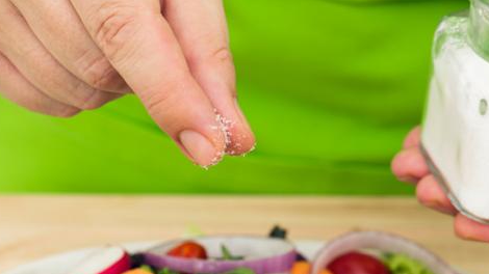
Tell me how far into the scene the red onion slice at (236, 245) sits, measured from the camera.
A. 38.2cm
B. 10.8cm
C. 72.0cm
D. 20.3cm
C
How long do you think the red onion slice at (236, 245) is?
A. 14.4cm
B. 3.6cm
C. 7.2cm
C
